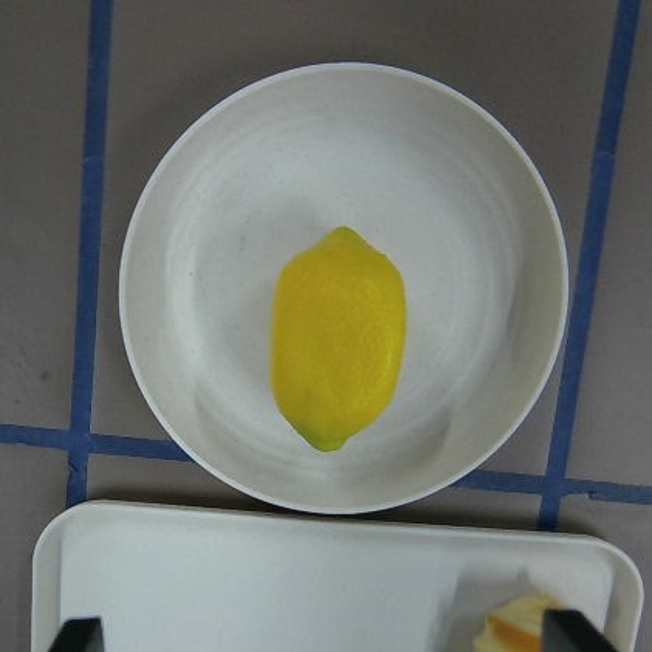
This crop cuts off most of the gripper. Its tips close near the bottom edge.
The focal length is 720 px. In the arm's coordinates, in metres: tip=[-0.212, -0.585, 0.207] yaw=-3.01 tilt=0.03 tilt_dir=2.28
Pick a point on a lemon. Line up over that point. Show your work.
Lemon: at (339, 310)
Going straight down, the gripper lands at: (286, 443)
Gap right in the image ≈ 0.020 m
Gap up in the image ≈ 0.066 m
Image right, in the arm's axes = (cos(yaw), sin(yaw)) = (cos(-3.01), sin(-3.01)) = (-0.991, -0.131)
Image up, in the arm's axes = (-sin(yaw), cos(yaw)) = (0.131, -0.991)
Move = gap right × image right + gap up × image up = 0.020 × (-0.991, -0.131) + 0.066 × (0.131, -0.991) = (-0.011, -0.068) m
Target = tip + move = (-0.212, -0.585) + (-0.011, -0.068) = (-0.223, -0.653) m
Distance to move = √((-0.011)² + (-0.068)²) = 0.069 m
Lined up before the move (within 0.02 m)? 0.069 ≥ 0.02, so no
